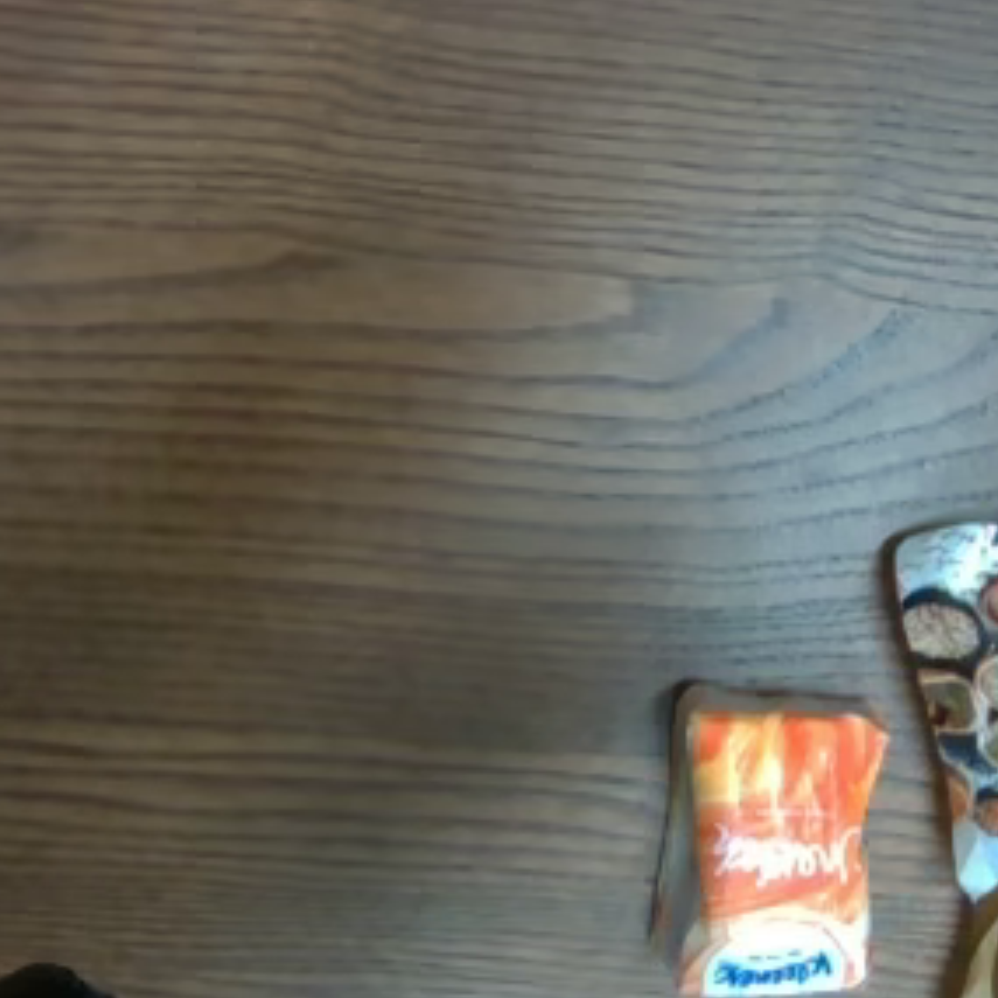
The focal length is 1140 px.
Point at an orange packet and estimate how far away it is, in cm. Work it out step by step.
Location: (765, 870)
Edges: (663, 839), (862, 854)
Apparent span = √((862 - 663)² + (854 - 839)²) = 200 px
Real span ≈ 5.0 cm
Distance from the camera = focal length · real span / apparent span = 1140 · 5.0 / 200 = 28.5 cm
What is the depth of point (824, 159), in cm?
28.4
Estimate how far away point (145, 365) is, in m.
0.28
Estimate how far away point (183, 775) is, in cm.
29.5
